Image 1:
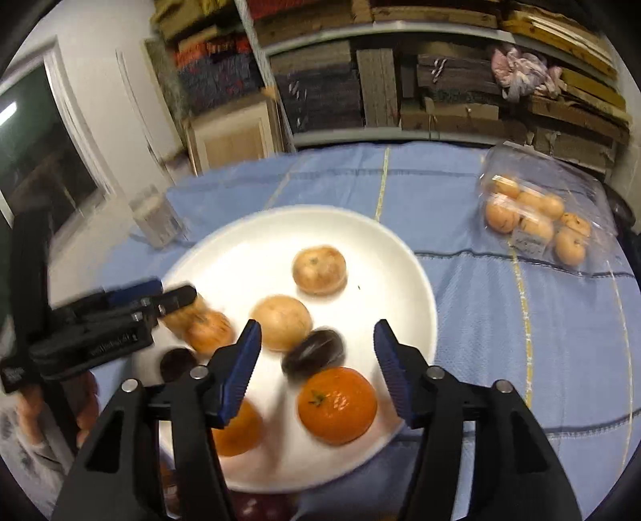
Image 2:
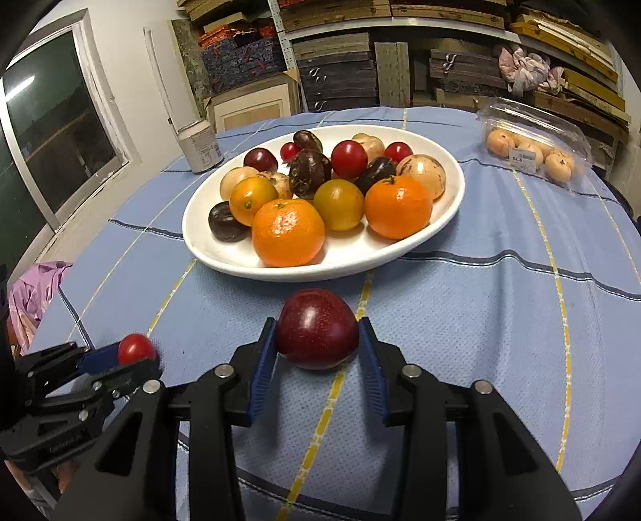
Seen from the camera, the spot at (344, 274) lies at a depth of 13 centimeters.
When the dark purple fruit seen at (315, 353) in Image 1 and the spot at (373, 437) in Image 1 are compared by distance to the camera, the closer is the spot at (373, 437) in Image 1.
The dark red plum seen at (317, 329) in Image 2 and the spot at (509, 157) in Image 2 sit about 32 centimeters from each other.
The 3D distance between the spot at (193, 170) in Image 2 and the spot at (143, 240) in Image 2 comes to 17 centimeters.
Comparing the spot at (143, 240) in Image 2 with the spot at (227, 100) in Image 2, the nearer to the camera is the spot at (143, 240) in Image 2.
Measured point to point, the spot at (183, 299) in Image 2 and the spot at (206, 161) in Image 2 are 29 centimeters apart.
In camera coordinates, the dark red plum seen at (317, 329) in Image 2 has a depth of 10 centimeters.
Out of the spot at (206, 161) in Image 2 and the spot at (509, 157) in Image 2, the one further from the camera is the spot at (206, 161) in Image 2.
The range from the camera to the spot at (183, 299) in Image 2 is 18 centimeters.
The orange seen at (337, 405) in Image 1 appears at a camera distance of 11 centimeters.
